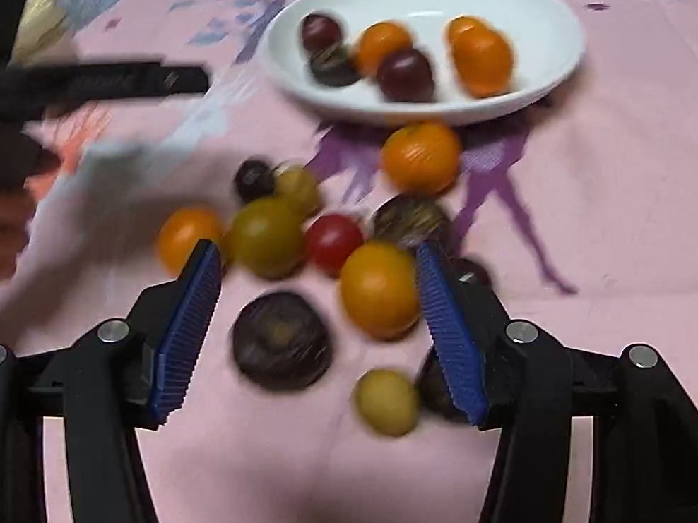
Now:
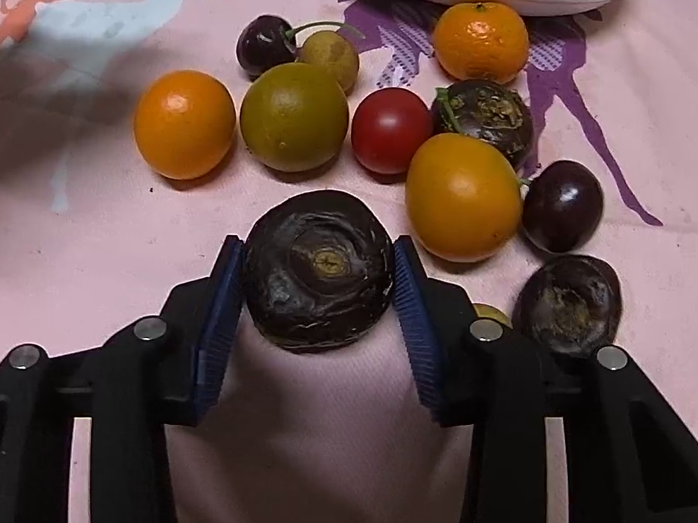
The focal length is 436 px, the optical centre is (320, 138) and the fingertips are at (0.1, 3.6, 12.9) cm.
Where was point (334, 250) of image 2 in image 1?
[287, 328]
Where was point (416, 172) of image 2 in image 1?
[343, 274]
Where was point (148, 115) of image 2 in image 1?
[166, 240]
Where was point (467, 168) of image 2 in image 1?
[376, 270]
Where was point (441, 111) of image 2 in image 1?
[370, 226]
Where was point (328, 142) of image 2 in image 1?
[290, 254]
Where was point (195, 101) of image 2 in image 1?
[199, 228]
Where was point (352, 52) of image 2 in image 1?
[312, 184]
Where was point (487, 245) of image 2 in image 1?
[394, 325]
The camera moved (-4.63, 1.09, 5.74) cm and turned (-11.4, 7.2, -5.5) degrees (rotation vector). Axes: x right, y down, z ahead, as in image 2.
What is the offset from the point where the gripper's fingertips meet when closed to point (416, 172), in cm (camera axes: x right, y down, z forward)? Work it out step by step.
Same point in image 1: (343, 274)
Lens distortion: small
With the camera's turn undone = (343, 274) rotated by (11.4, -7.2, 5.5) degrees = (280, 182)
Disparity in x = 280 - 416 = -136 px
Pixels from centre = 280 - 320 = -40 px
Depth = (focal length * move right - pixels from centre * move ahead) / disparity = (436 * (-4.63) - (-40) * 5.74) / (-136) = (-2018.68 - (-229.6)) / (-136) = -1789.08 / (-136) = 13.2 cm
Right of the camera = (x - centre x) * depth / focal length = (416 - 320) * 13.2 / 436 = 2.9 cm
Down from the camera = (y - centre y) * depth / focal length = (172 - 138) * 13.2 / 436 = 1.0 cm
From the fingertips = (right, down, depth) - fingertips = (2.9, 1.0, 13.2) - (0.1, 3.6, 12.9) = (2.8, -2.6, 0.3) cm
Between the fingers? no
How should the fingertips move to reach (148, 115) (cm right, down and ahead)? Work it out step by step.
Same point in image 1: (166, 240)
Lens distortion: too large to triangulate
Estimated depth: about 14.3 cm
Right of the camera: about -6.0 cm
Down from the camera: about -0.8 cm
From the fingertips = (right, down, depth) - fingertips = (-6.0, -0.8, 14.3) - (0.1, 3.6, 12.9) = (-6.1, -4.4, 1.4) cm
Between the fingers? no
